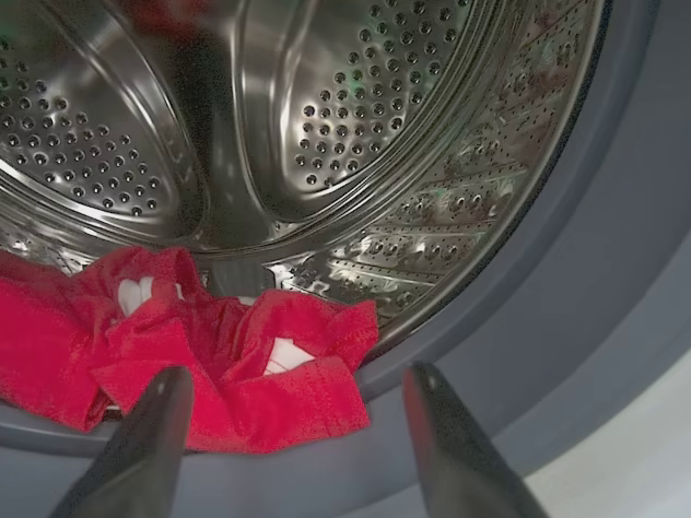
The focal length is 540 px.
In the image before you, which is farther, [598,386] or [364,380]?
[364,380]

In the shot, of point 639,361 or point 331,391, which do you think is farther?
point 331,391

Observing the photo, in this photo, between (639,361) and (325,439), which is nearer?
(639,361)

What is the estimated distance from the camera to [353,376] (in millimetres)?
210

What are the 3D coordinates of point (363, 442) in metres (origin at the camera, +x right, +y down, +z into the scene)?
(0.007, 0.068, 0.194)

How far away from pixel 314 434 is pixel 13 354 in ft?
0.433

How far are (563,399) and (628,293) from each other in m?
0.033

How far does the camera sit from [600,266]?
13.1 cm

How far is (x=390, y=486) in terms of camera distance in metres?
0.176

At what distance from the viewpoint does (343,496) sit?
0.183 metres

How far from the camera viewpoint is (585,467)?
0.544 feet

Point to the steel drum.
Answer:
(55, 97)

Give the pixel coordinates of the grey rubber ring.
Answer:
(580, 271)

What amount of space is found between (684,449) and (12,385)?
0.246 metres

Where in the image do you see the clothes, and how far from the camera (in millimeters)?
(34,332), 216 millimeters

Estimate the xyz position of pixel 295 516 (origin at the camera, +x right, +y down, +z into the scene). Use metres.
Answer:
(-0.018, 0.093, 0.186)

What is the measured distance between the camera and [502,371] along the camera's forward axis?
0.158m

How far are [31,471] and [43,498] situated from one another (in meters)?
0.014

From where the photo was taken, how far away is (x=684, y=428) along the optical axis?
0.518 feet

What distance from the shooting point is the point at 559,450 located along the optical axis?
14.7 cm
